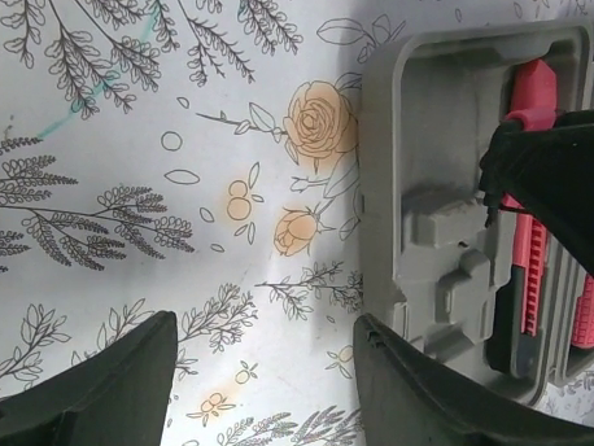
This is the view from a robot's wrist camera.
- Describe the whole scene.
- An open grey case lies on a white surface printed with leaves and orange flowers. Part of a red and black object sits in the case at the right, with a dark gripper part reaching over it. Two more dark gripper fingers show along the bottom edge.
- Assess if the surface at (479, 192) is at a larger distance from the camera than the surface at (407, 112).
- Yep.
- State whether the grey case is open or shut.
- It's open.
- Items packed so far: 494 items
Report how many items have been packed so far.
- 494 items
- Depth reading at the case at (428, 139) (cm)? A rough figure will do. Write numbers in words.
- Twenty centimetres.
- Given the surface at (383, 151) and the surface at (441, 12), return the one farther from the camera.
- The surface at (441, 12).
- What's the z-distance of the floral cloth at (262, 372) from the camera (cm)? A rough figure will do. Write numbers in words.
- Nineteen centimetres.
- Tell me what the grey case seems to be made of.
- It seems to be made of moulded hard plastic.
